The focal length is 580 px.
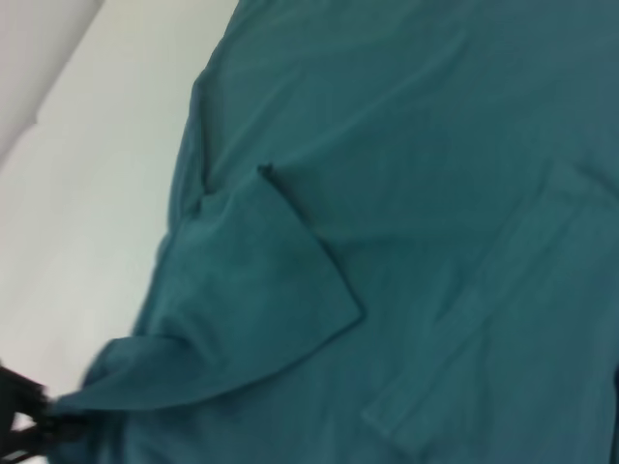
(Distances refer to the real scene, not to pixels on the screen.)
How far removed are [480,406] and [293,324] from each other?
136 mm

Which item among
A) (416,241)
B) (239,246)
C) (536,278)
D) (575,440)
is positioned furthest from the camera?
(239,246)

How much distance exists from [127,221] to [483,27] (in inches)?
14.18

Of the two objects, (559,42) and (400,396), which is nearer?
(400,396)

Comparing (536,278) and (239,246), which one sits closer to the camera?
(536,278)

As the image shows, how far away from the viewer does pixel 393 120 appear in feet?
1.459

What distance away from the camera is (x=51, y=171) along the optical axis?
27.42 inches

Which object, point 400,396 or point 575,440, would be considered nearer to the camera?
point 575,440

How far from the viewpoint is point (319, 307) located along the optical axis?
0.389 m

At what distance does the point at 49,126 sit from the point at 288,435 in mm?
586

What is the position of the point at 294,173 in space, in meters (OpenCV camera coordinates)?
(-0.017, -0.049, 0.466)

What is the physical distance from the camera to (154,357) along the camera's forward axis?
416 mm

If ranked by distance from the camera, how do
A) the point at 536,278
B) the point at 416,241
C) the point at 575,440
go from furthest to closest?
the point at 416,241 → the point at 536,278 → the point at 575,440

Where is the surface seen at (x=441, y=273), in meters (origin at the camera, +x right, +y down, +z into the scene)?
(0.077, 0.023, 0.356)

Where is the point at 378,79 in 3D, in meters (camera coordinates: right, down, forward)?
(0.051, -0.126, 0.478)

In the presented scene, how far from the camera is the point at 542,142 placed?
36.8 centimetres

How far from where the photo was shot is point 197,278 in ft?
1.469

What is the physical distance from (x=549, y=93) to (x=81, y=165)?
50.4 cm

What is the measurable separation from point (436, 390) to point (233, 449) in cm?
13.7

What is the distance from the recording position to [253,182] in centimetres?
43.9

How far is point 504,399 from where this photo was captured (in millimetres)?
300

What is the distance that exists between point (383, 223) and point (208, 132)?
238 millimetres

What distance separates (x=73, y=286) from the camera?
0.558 m
